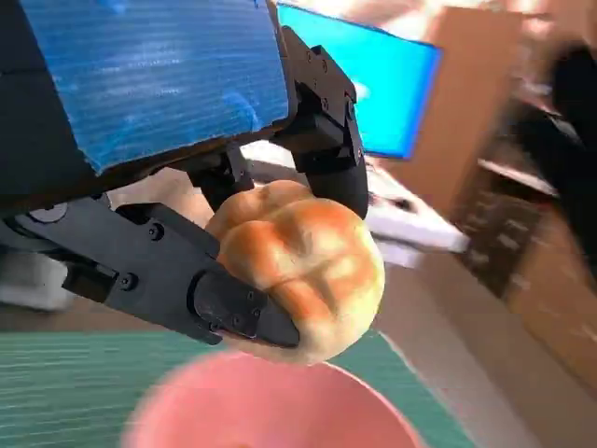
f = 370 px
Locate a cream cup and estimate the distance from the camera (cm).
I can't tell, because I don't see any cream cup.

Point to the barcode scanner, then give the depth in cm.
I can't find the barcode scanner in this picture.

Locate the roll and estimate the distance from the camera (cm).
column 298, row 266, 14.0 cm

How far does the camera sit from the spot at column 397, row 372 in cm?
47.9 cm

